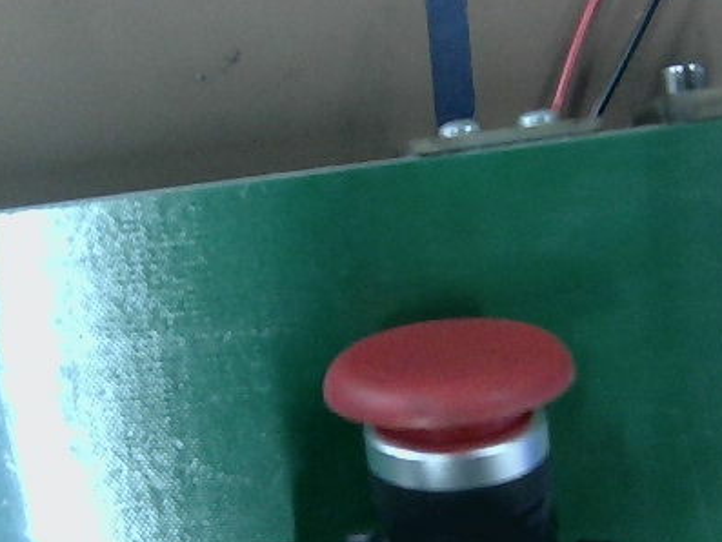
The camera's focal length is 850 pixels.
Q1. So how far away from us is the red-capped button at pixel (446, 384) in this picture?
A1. 13.3 cm

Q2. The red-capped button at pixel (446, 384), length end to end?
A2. 4.0 cm

